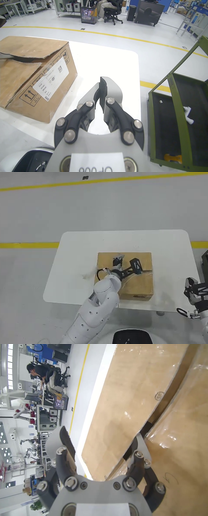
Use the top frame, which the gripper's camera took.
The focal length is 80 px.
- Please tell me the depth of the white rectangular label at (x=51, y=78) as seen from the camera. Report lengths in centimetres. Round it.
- The camera is 23 centimetres from the white rectangular label at (x=51, y=78).
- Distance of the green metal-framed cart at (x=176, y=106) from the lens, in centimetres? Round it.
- The camera is 49 centimetres from the green metal-framed cart at (x=176, y=106).
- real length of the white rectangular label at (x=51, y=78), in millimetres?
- Roughly 128 millimetres.
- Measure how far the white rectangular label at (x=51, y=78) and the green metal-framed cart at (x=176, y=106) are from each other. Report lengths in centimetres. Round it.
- Just about 73 centimetres.
